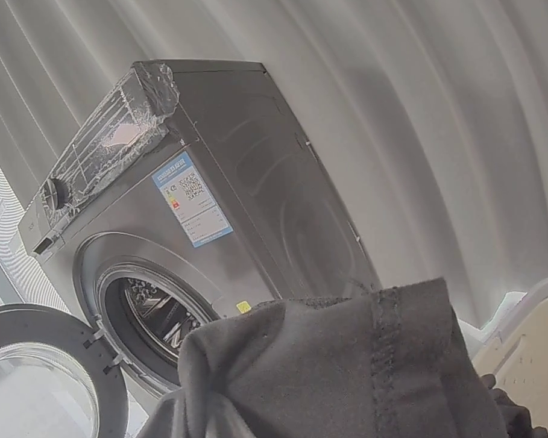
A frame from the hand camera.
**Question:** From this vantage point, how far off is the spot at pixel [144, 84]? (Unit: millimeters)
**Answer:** The depth is 329mm.

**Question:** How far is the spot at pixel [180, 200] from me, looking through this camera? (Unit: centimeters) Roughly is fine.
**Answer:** Looks like 38cm.

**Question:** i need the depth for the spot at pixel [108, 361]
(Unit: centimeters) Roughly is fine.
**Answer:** Somewhere near 60cm.

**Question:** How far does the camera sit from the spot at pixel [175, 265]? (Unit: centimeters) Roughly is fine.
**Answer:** It's roughly 44cm from the lens.

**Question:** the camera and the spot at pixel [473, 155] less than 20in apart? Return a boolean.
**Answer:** false

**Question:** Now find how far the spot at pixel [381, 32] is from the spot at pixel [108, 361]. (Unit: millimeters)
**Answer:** Estimated: 930mm.

